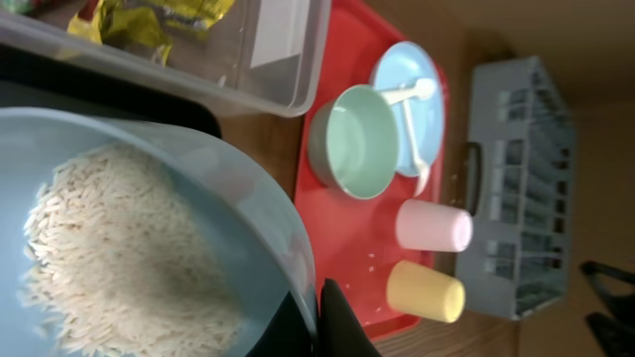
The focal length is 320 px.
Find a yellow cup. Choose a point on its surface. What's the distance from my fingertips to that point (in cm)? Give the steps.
Where the fingertips would meet: at (315, 293), depth ≈ 9.5 cm
Yellow cup: at (427, 293), depth ≈ 41.2 cm
Forward = object depth − fingertip depth = 41.2 − 9.5 = 31.7 cm
Right of the fingertips ≈ 14.1 cm
Down from the fingertips ≈ 11.2 cm
Total distance = √(forward² + right² + down²) = √(31.7² + 14.1² + 11.2²) = 36.5 cm
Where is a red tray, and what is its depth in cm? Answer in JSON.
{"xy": [349, 224], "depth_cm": 38.9}
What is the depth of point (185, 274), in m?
0.111
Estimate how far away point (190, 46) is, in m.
0.252
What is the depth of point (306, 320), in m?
0.066
